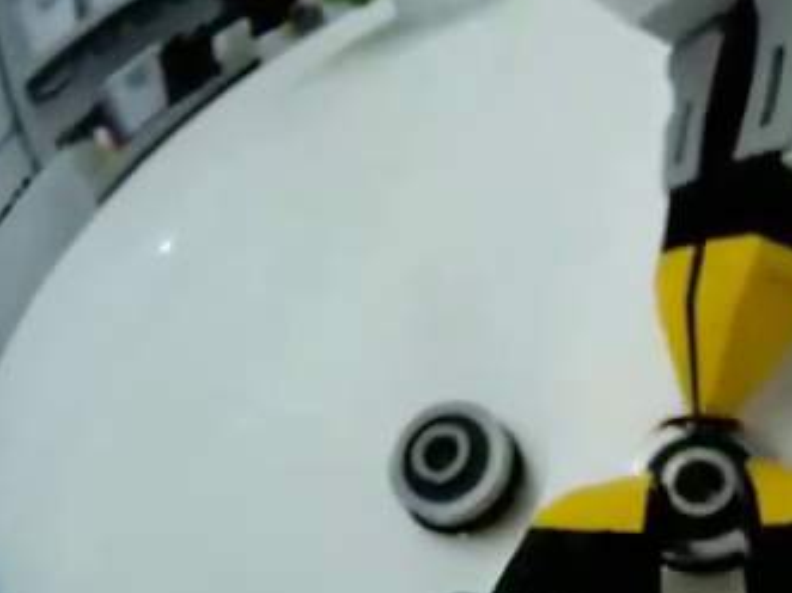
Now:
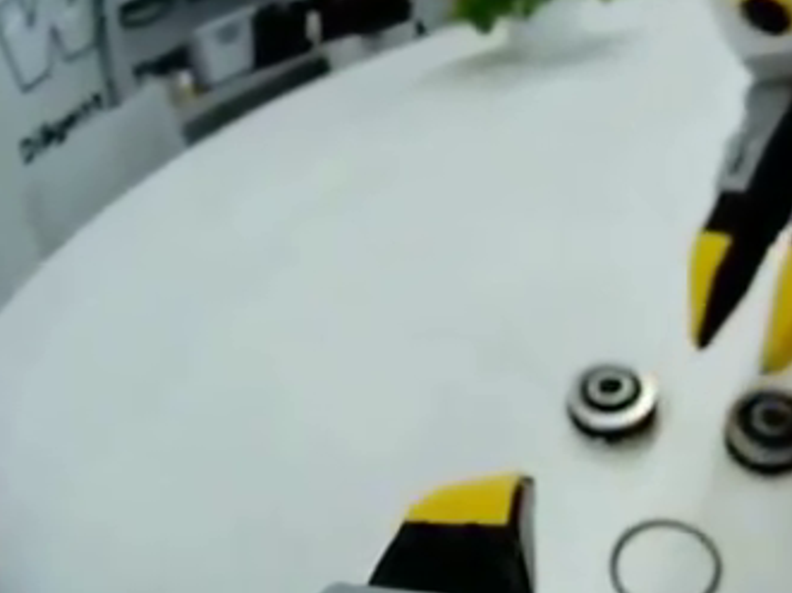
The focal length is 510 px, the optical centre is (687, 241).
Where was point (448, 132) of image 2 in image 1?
[319, 121]
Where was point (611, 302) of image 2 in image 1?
[465, 297]
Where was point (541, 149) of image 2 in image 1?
[410, 114]
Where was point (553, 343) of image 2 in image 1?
[393, 370]
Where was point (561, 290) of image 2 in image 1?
[406, 291]
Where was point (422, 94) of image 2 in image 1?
[304, 87]
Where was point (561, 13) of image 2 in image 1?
out of view
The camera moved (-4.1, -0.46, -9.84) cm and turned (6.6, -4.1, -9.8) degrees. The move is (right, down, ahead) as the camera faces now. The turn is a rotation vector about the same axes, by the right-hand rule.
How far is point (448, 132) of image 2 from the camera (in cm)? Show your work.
Same point in image 1: (319, 121)
Lens distortion: too large to triangulate
Estimated depth ≈ 56.2 cm
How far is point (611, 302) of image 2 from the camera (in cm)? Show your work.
Same point in image 1: (465, 297)
Lens distortion: too large to triangulate
Estimated depth ≈ 31.1 cm
